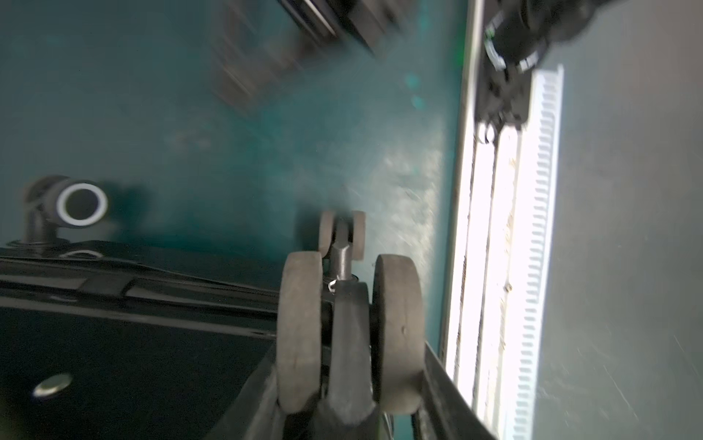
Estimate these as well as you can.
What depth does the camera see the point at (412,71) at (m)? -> It's 0.33 meters away.
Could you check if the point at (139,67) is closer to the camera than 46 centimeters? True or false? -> True.
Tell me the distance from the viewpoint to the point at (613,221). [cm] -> Estimated at 35 centimeters.
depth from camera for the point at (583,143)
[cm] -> 35 centimeters.
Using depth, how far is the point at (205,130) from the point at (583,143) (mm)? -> Best guess: 519 millimeters.
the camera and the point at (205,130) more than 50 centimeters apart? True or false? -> False.
